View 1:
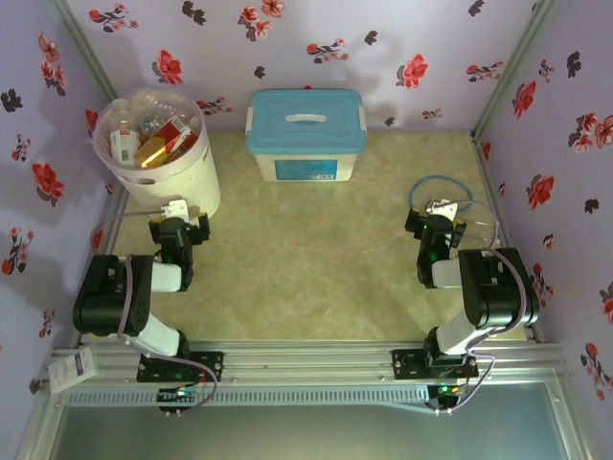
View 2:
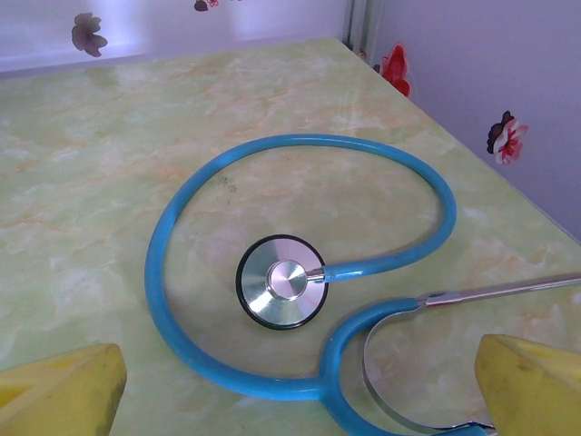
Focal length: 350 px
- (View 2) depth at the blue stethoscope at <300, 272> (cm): 16.7
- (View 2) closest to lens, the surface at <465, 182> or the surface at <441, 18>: surface at <465, 182>
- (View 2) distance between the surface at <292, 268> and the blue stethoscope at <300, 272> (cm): 0.4
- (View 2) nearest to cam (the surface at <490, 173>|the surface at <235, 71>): surface at <490, 173>
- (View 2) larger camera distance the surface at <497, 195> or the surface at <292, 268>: surface at <497, 195>
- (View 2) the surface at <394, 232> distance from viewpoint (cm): 21.5
